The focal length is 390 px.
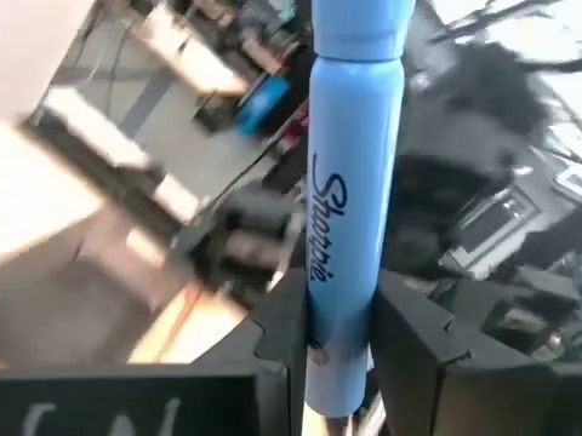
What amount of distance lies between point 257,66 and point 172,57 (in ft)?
7.614

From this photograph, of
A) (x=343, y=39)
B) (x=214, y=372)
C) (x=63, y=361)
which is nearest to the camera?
(x=214, y=372)

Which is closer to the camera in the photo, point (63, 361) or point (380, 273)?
point (380, 273)

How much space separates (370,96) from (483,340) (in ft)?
0.149

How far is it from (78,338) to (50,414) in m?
0.448

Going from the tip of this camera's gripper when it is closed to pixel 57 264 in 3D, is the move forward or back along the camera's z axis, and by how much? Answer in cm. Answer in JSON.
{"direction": "forward", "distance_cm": 35.2}

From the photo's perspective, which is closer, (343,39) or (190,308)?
(343,39)

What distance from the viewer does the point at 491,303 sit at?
185 millimetres

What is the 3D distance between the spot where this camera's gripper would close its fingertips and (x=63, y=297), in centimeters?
43.4

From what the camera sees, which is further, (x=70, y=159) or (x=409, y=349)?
(x=70, y=159)

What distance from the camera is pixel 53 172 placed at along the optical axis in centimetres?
57.9

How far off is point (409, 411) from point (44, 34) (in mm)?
353

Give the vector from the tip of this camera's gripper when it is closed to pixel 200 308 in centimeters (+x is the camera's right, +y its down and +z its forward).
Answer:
(-14.9, 11.5, 48.3)

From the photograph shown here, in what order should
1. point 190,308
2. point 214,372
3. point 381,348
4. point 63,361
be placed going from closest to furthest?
point 214,372
point 381,348
point 63,361
point 190,308

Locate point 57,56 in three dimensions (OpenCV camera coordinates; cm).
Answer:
(-19.2, -13.4, 32.9)

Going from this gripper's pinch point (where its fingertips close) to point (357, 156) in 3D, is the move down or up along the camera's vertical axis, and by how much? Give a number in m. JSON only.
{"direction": "up", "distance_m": 0.031}

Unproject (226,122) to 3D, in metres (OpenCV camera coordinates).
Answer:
(-0.340, -0.502, 2.085)

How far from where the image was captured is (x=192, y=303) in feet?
1.921

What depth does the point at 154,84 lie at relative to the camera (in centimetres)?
209.4

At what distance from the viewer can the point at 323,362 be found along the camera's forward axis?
0.094 meters

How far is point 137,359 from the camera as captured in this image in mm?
454

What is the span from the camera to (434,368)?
6.0 cm

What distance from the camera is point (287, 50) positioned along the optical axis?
4011mm

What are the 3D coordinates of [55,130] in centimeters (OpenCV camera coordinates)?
(-37.1, -13.8, 62.7)

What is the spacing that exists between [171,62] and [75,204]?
1334mm

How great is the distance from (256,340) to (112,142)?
0.755 m

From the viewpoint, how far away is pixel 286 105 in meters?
3.710
